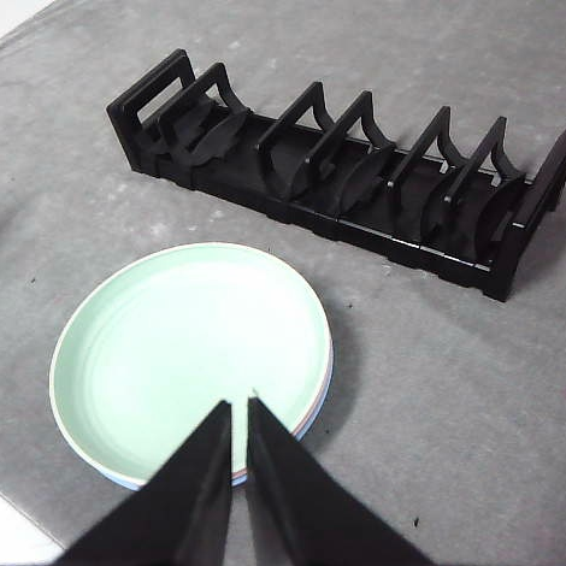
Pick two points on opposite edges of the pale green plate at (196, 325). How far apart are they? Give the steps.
Physical size ≈ 20.1 cm
Opposite edges: (51, 373), (330, 356)
Apparent size = √((330 − 51)² + (373 − 356)²) = 280 px
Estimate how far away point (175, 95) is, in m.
0.60
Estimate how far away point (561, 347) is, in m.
0.37
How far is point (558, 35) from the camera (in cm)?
59.9
